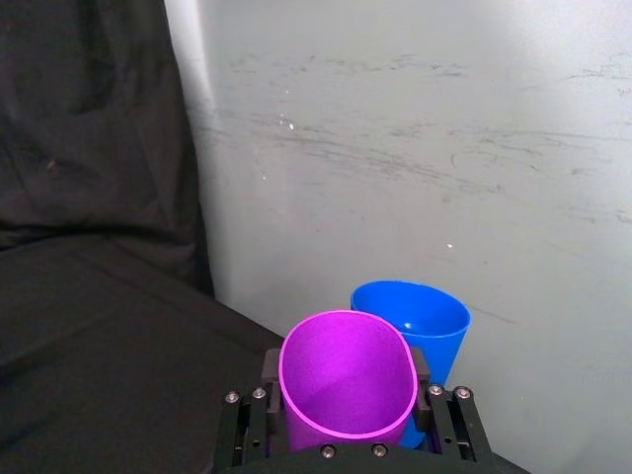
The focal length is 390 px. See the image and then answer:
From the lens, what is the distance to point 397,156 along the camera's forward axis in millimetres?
581

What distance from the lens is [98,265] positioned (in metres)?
0.620

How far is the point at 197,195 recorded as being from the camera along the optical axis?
0.786m

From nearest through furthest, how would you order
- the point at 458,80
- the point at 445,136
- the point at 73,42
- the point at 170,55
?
the point at 458,80 < the point at 445,136 < the point at 73,42 < the point at 170,55

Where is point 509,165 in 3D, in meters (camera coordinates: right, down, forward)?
(0.241, -0.090, 0.480)

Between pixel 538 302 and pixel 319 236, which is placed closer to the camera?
pixel 538 302

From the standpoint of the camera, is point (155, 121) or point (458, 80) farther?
point (155, 121)

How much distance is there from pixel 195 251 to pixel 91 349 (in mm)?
373

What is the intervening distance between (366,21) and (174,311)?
1.560 feet

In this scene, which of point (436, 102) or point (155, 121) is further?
point (155, 121)

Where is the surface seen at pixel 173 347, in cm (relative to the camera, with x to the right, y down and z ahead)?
(-16.3, 12.6, 44.5)

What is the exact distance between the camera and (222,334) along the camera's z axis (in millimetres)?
465

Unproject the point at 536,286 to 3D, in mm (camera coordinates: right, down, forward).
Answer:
(292, 65, 509)

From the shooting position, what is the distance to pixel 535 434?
58.6 centimetres

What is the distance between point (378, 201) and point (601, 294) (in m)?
0.320

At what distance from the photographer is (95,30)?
575 mm

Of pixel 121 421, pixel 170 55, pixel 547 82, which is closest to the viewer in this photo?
pixel 121 421

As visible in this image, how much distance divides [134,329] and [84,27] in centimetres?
44.7

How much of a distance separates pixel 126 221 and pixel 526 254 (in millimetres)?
658

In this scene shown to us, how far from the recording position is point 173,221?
0.749m

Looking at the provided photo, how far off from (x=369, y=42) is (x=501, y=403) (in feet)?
1.911

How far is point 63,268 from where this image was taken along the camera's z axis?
0.614m

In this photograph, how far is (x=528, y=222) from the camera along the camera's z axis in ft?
1.599
